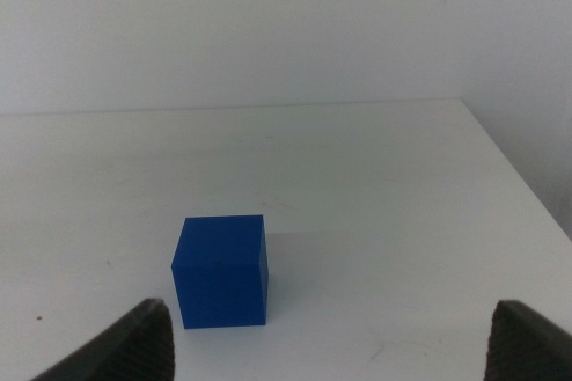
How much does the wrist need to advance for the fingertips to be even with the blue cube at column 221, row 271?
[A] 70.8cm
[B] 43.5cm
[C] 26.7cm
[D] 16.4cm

[D]

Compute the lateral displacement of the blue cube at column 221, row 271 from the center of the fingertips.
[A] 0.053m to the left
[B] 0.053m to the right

[A]

